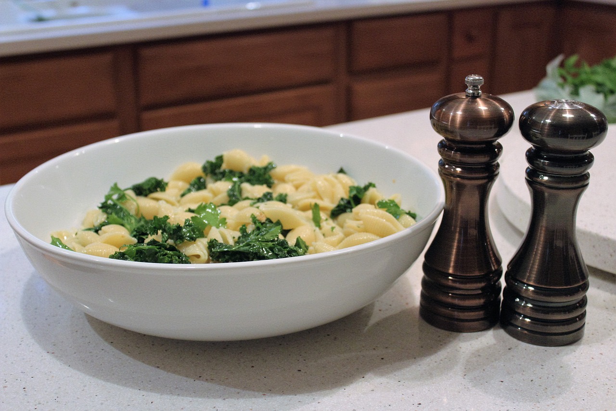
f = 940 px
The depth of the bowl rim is 578 millimeters.
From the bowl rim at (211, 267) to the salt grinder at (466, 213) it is 184 millimeters.
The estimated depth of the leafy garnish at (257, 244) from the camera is 650 millimeters.
